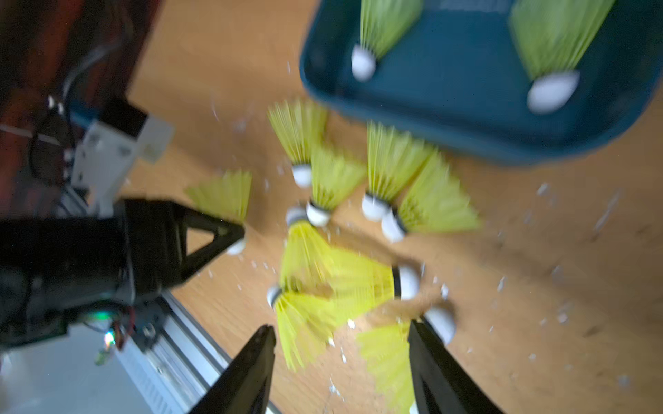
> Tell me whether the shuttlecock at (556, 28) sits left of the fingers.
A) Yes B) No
B
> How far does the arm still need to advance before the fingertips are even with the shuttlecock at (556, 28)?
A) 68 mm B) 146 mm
B
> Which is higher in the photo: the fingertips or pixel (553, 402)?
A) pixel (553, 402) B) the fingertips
B
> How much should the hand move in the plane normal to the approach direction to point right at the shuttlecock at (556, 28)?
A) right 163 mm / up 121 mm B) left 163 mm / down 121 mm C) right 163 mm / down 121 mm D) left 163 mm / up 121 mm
A
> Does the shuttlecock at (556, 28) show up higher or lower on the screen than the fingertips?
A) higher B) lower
A
